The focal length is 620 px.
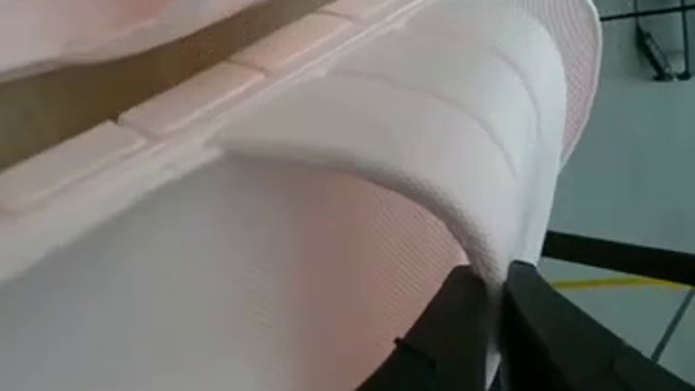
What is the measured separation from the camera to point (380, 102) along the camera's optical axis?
0.343ft

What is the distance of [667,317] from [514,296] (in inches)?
129.55

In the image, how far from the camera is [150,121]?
4.10 inches

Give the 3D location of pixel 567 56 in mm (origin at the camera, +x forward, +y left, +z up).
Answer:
(172, -64, 40)

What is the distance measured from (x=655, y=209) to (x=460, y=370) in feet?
9.751

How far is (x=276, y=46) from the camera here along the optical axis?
11.8 centimetres

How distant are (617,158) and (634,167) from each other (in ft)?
0.600

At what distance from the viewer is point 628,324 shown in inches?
103.15

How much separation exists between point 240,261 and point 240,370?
0.100ft

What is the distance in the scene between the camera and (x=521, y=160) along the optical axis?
116mm

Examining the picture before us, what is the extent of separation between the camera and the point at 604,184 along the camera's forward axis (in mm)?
2322

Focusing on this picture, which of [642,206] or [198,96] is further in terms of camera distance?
[642,206]

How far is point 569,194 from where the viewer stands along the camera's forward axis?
2139mm

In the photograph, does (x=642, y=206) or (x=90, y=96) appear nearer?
(x=90, y=96)

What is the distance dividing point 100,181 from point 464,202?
5.4cm

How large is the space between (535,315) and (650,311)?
10.105 feet

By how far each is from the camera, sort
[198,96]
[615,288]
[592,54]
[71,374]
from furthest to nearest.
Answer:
[615,288] > [592,54] > [71,374] > [198,96]

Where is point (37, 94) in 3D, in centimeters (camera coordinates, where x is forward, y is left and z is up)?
(14.1, 6.6, 2.2)

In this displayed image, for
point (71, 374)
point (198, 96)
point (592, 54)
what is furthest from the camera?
point (592, 54)

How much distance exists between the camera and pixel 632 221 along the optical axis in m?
2.535

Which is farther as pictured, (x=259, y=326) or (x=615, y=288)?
(x=615, y=288)

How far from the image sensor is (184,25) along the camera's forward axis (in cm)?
11.7

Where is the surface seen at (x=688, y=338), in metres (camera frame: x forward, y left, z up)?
(3.105, -1.826, -0.769)
